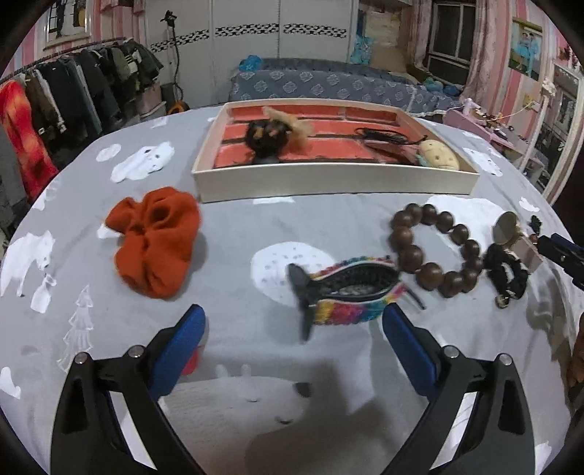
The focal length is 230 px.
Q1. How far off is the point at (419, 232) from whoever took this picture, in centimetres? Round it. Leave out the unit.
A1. 18

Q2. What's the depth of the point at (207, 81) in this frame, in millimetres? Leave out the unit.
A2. 2462

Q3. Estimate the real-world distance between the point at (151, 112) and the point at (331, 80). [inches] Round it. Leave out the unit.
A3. 84

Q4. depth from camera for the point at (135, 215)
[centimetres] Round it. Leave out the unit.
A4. 14

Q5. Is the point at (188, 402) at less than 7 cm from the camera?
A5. nope

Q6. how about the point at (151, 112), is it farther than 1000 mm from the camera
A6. yep

